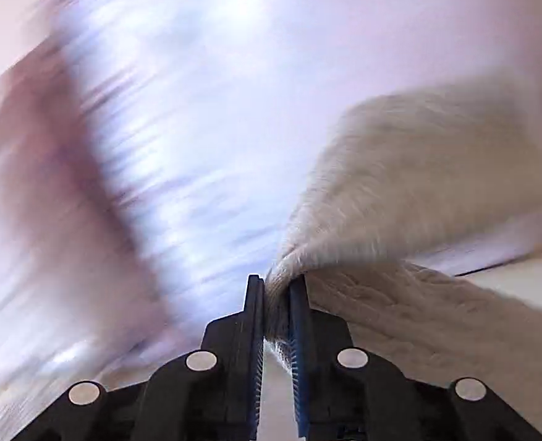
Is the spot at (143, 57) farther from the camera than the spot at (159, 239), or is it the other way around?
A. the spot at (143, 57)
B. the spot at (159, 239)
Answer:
B
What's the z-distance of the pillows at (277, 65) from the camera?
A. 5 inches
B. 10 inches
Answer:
B
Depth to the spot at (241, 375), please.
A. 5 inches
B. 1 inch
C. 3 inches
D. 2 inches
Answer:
C
